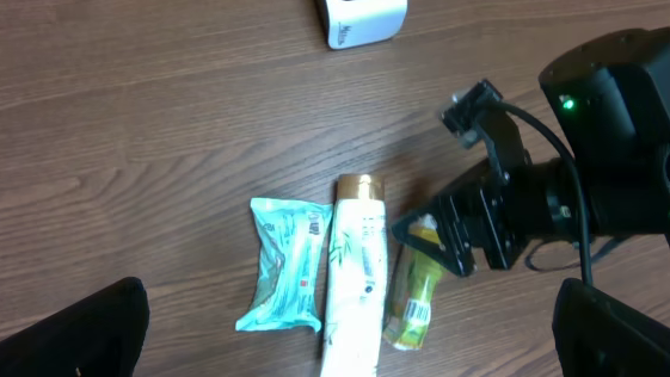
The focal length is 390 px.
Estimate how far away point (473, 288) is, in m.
0.43
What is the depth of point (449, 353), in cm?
40.9
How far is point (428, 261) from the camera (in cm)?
36.8
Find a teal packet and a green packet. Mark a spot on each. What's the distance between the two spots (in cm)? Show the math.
Teal packet: pixel (290, 221), depth ≈ 38.4 cm
Green packet: pixel (418, 270), depth ≈ 36.8 cm
Difference across the image ≈ 13.1 cm
Depth difference = 38.4 − 36.8 = 1.6 cm
Distance = √(difference across the image² + depth difference²) = √(13.1² + 1.6²) = 13.2 cm
